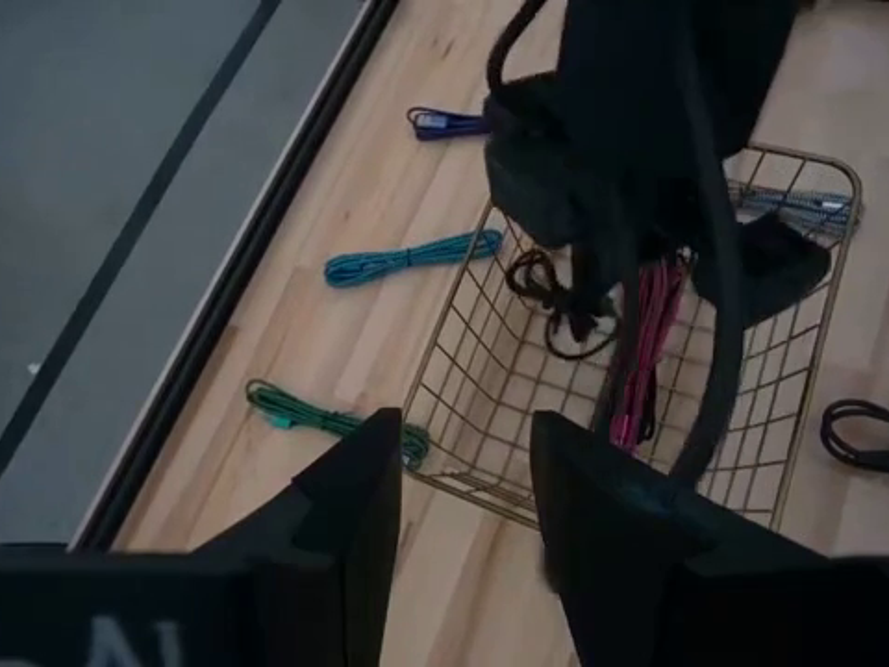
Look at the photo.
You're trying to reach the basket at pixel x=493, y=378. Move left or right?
Confirmed: right.
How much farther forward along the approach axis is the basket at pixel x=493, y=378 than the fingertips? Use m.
0.368 meters in the pointing direction.
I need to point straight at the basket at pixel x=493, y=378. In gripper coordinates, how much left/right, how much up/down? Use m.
You'd move 0.050 meters to the right and 0.149 meters down.
